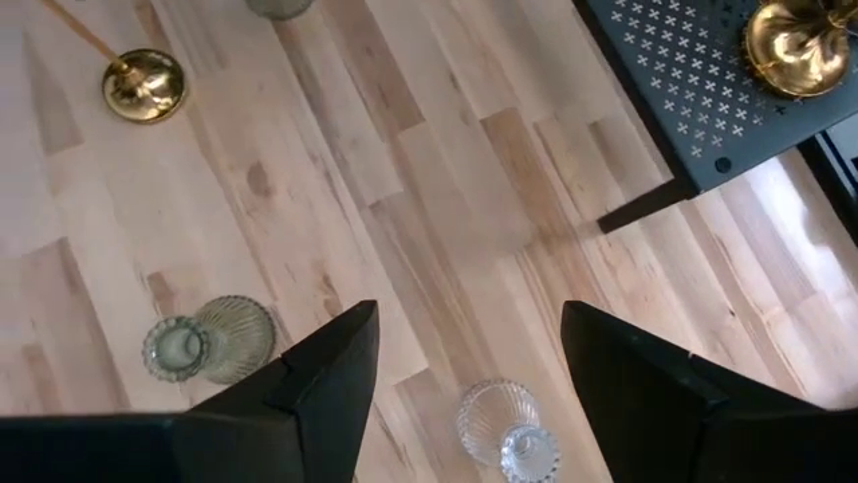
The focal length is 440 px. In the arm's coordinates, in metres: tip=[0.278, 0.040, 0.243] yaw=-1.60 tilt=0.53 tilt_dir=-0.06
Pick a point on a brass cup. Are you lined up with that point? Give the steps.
Brass cup: at (144, 86)
Going straight down, the gripper lands at: (445, 319)
Offset right in the image: about -0.258 m
Offset up in the image: about 0.193 m
Image right, in the arm's axes = (cos(yaw), sin(yaw)) = (cos(-1.60), sin(-1.60)) = (-0.029, -1.000)
Image up, in the arm's axes = (-sin(yaw), cos(yaw)) = (1.000, -0.029)
Move = offset right * image right + offset up * image up = -0.258 * (-0.029, -1.000) + 0.193 * (1.000, -0.029) = (0.200, 0.252) m
Goal = tip + move = (0.278, 0.040) + (0.200, 0.252) = (0.478, 0.292) m
Length of the move = sqrt(0.200^2 + 0.252^2) = 0.322 m
Lined up (within 0.02 m)? 0.322 >= 0.02, so no
